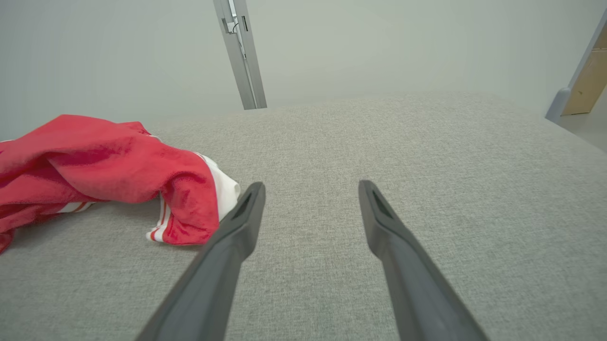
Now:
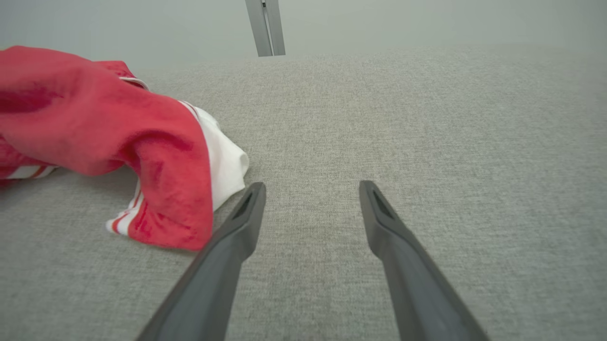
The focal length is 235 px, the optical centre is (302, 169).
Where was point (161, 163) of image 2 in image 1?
[188, 190]
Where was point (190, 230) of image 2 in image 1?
[206, 231]
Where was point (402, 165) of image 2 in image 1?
[342, 185]
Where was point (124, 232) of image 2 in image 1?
[159, 238]
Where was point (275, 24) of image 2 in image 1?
[256, 80]
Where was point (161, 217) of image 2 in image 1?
[185, 226]
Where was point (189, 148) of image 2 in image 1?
[204, 181]
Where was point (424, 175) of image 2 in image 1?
[355, 191]
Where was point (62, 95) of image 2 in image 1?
[119, 153]
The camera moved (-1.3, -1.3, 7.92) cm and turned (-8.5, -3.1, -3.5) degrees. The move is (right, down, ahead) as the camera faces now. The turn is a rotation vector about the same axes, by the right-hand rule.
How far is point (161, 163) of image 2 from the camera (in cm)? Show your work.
In image 1: (188, 190)
Lens distortion: small
Without the rotation = (188, 190) rotated by (8.5, 3.1, 3.5) degrees = (203, 149)
Shift in x = 203 - 161 = 42 px
Pixels from centre = 203 - 302 = -99 px
Depth = (focal length * move right - pixels from centre * move ahead) / shift = (235 * (-1.3) - (-99) * 7.92) / 42 = (-305.5 - (-784.08)) / 42 = 478.58 / 42 = 11.4 cm
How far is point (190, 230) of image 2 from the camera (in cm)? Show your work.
In image 1: (206, 231)
Lens distortion: small
Without the rotation = (206, 231) rotated by (8.5, 3.1, 3.5) degrees = (220, 189)
Shift in y = 189 - 230 = -41 px
Pixels from centre = 189 - 169 = 20 px
Depth = (focal length * move down - pixels from centre * move ahead) / shift = (235 * (-1.3) - 20 * 7.92) / (-41) = (-305.5 - 158.4) / (-41) = -463.9 / (-41) = 11.3 cm
